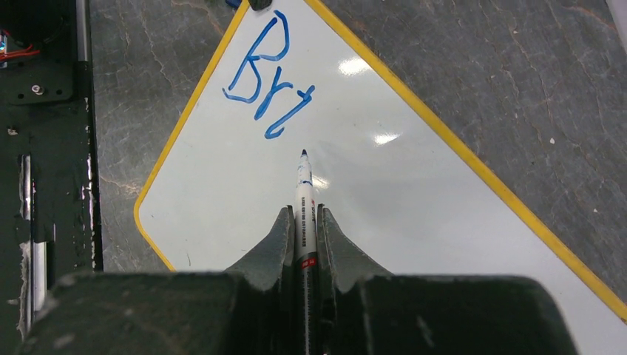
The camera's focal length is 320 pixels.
**So how far away from us is the point at (103, 49) in this picture, in inches? Round it.**
around 15 inches

**Which of the point at (543, 18) or the point at (242, 241) is the shorter distance from the camera?**
the point at (242, 241)

**How far does the point at (413, 42) lie from the point of view of this shot, in inches? Round it.**
around 16 inches

**How far into the scene is the point at (99, 229), counting from the camera, in inches? Round it.**
around 14 inches

**If I'm looking through this camera, how far away is the point at (512, 109), in inches? Round it.**
around 16 inches

**depth from camera for the point at (480, 14)
(in inches) Round it.**
around 17 inches

**Give an estimate of the distance between the point at (99, 229) and the point at (543, 18). (in inches) Round it.**
around 25 inches

